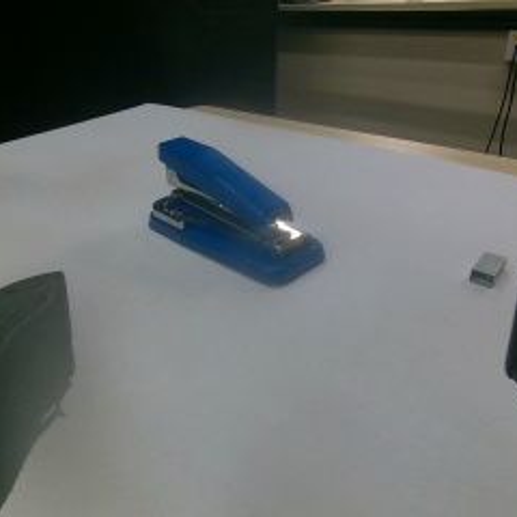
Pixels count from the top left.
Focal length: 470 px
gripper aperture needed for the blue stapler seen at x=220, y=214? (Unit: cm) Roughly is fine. My estimate is 6 cm.
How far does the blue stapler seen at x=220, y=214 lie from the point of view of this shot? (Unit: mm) Roughly 305 mm from the viewpoint.
